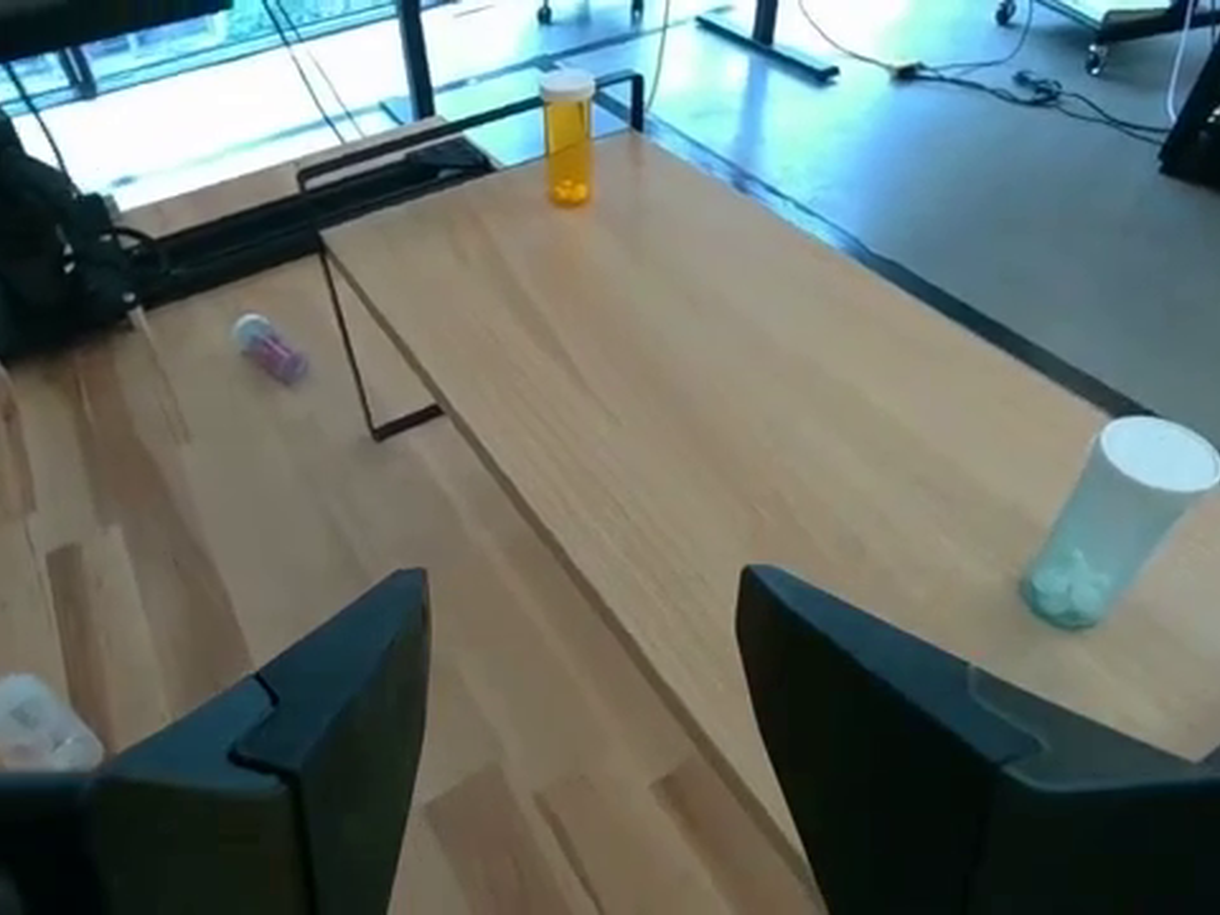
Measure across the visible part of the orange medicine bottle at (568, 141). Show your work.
Actual span ≈ 6.3 cm
Opposite edges: (568, 69), (568, 204)
Span in the image = 204 - 69 = 135 px
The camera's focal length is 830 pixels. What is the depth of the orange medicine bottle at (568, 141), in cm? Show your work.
Distance = focal length · actual span / span in the image = 830 · 6.3 / 135 = 38.7 cm
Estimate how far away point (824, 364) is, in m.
0.326
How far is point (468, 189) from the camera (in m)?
0.448
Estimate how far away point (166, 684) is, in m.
0.412
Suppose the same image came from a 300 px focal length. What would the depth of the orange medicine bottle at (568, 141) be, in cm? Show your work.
Distance = focal length · actual span / span in the image = 300 · 6.3 / 135 = 14.0 cm
